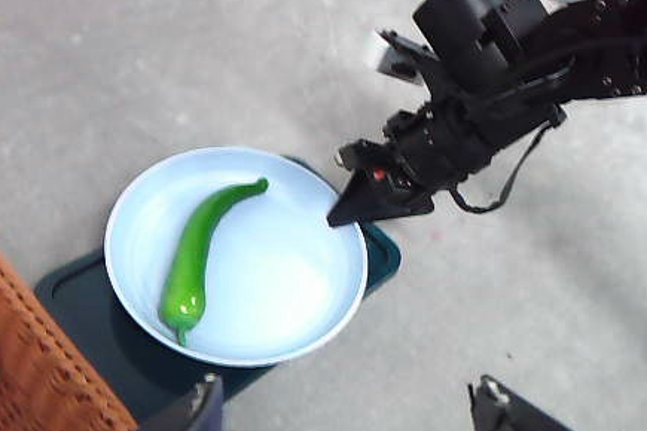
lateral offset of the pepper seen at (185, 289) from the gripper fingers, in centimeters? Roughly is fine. left: 12
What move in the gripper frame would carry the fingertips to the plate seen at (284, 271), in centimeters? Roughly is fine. left: 6 / down: 13 / forward: 42
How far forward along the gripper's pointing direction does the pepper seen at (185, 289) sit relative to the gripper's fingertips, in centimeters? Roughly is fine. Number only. 36
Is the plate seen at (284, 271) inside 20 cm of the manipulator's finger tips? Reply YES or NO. NO
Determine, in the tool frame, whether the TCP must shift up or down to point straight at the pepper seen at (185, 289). down
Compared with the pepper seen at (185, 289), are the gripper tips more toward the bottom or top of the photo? bottom
